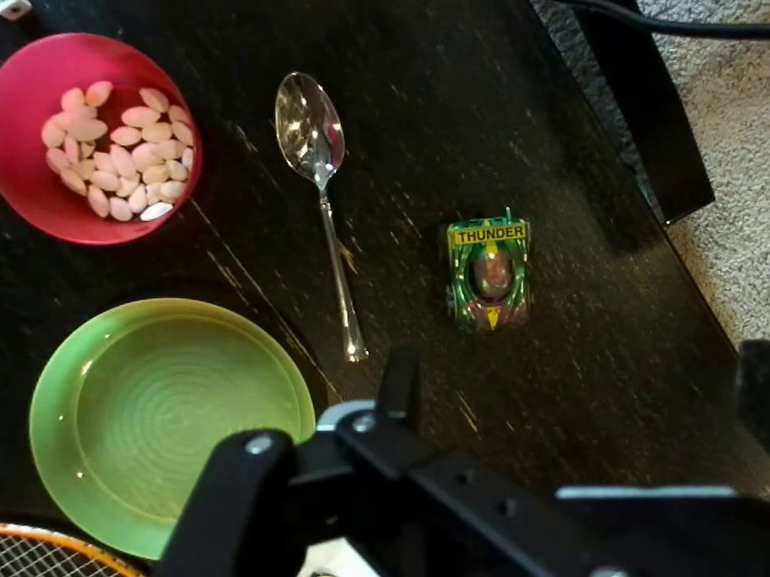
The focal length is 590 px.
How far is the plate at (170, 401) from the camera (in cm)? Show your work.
True size ≈ 18.1 cm
Edge pixels: (51, 497), (260, 328)
Apparent size = √((260 - 51)² + (497 - 328)²) = 269 px
Distance = focal length × true size / apparent size = 590 × 18.1 / 269 = 39.7 cm
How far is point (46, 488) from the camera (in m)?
0.40
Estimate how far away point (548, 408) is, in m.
0.44
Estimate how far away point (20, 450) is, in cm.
41.1
